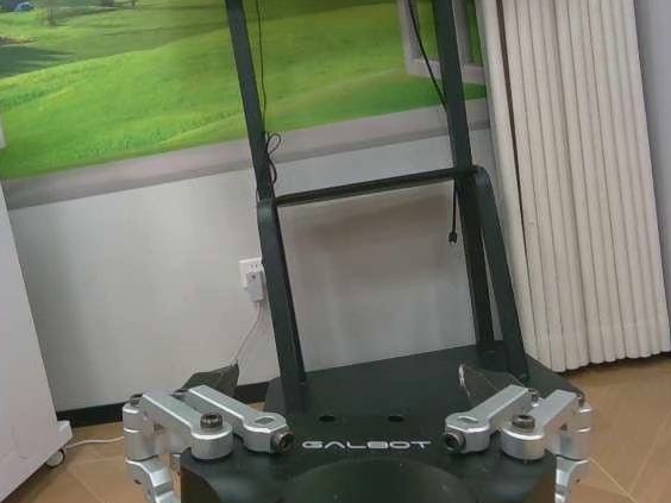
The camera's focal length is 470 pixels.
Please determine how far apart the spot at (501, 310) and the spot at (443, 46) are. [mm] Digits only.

674

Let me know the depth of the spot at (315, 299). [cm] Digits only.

137

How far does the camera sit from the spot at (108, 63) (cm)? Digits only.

131

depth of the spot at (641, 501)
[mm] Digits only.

752

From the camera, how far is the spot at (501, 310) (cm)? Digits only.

107

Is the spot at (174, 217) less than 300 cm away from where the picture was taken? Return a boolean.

True

